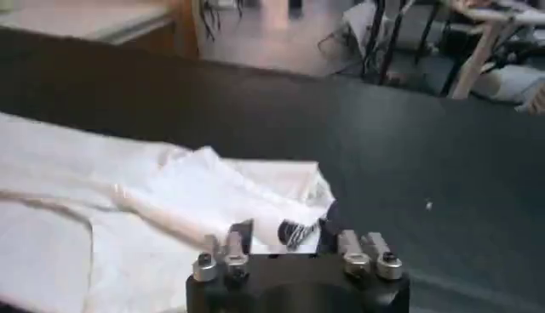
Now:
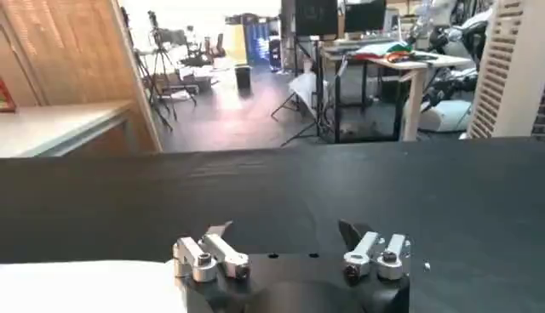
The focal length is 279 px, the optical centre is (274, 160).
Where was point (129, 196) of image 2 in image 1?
[180, 95]
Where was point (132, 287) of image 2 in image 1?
[183, 167]
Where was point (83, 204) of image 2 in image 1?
[140, 94]
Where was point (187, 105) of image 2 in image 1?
[232, 16]
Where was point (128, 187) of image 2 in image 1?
[179, 87]
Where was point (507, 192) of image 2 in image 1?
[532, 167]
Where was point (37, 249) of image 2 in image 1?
[106, 123]
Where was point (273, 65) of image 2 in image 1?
out of view
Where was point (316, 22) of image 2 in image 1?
out of view
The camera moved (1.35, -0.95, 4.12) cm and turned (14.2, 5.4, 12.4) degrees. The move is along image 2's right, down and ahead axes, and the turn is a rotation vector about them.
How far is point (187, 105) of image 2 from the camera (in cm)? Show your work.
Match in image 1: (232, 16)
Lens distortion: small
Corrected for the turn = (232, 16) rotated by (-14.2, -5.4, -12.4) degrees = (188, 106)
Parallax in x = 188 − 187 = 1 px, too small to triangulate
Estimated depth ≈ 441.7 cm
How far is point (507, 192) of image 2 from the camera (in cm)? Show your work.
Match in image 1: (532, 167)
Lens distortion: small
Corrected for the turn = (532, 167) rotated by (-14.2, -5.4, -12.4) degrees = (493, 184)
Parallax in x = 493 − 507 = -14 px
Pixels from centre = 493 − 274 = 219 px
Depth = (focal length × move right − pixels from centre × move ahead) / parallax = (279 × 1.35 − 219 × 4.12) / (-14) = (376.65 − 902.28) / (-14) = -525.63 / (-14) = 37.5 cm
